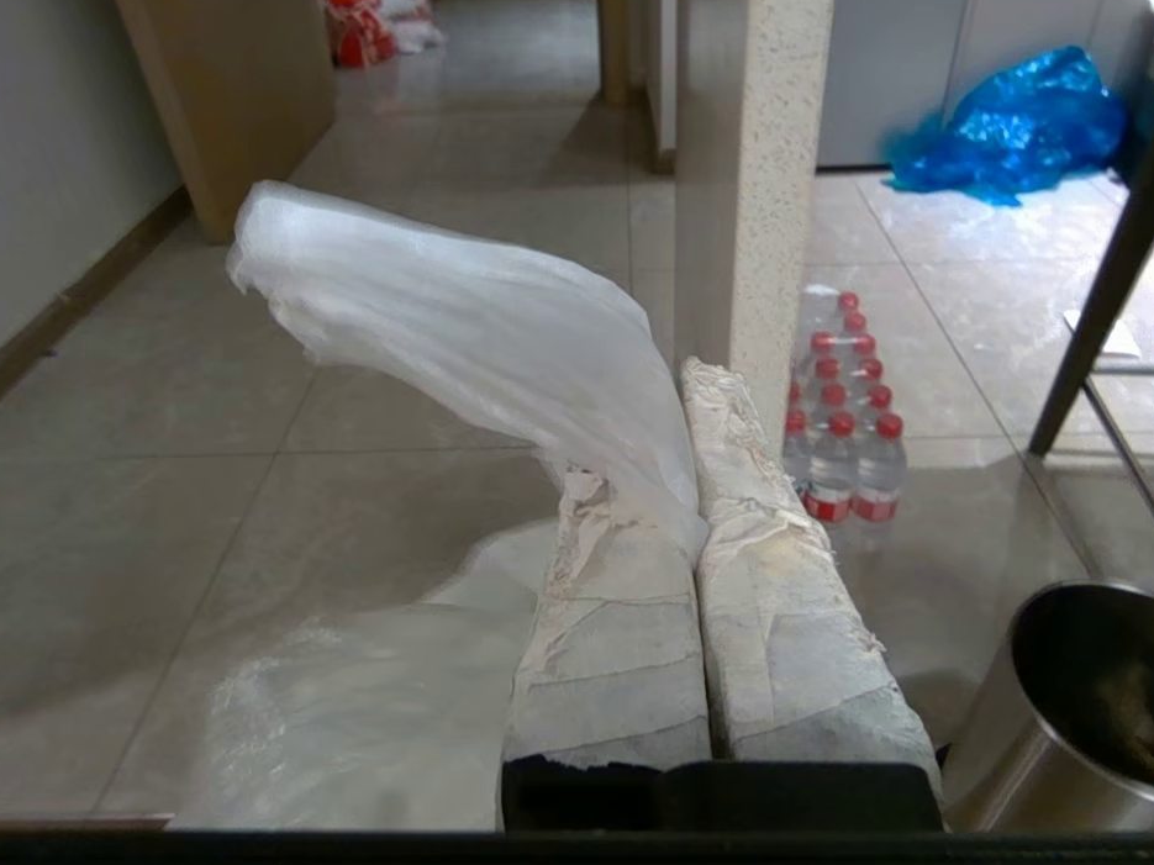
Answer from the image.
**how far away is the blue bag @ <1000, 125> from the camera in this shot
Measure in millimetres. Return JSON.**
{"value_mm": 2046}

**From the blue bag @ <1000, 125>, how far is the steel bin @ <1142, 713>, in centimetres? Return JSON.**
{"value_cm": 178.7}

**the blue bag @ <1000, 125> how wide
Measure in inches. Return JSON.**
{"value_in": 12.5}

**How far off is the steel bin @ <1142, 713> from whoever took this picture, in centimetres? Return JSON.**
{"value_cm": 71.5}

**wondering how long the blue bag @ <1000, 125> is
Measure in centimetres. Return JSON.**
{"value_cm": 63.1}

